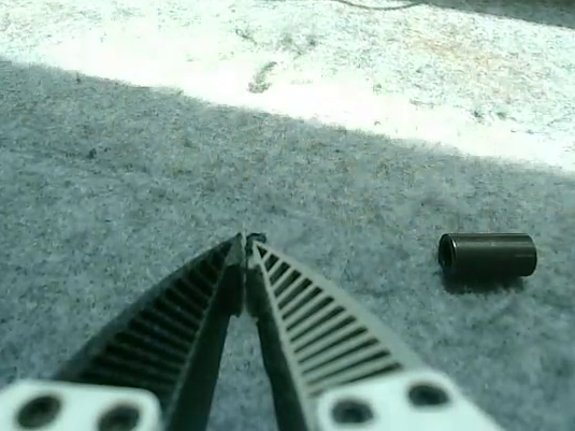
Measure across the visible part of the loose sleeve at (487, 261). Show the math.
True size ≈ 1.9 cm
Edges: (487, 233), (487, 279)
Size in the image = 279 - 233 = 46 px
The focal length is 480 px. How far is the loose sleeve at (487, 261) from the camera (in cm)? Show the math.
Distance from the camera = focal length × true size / size in the image = 480 × 1.9 / 46 = 19.8 cm
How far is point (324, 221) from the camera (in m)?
0.219
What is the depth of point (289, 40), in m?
0.295
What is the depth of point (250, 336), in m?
0.187
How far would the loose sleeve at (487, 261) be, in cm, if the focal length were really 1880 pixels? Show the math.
Distance from the camera = focal length × true size / size in the image = 1880 × 1.9 / 46 = 77.7 cm
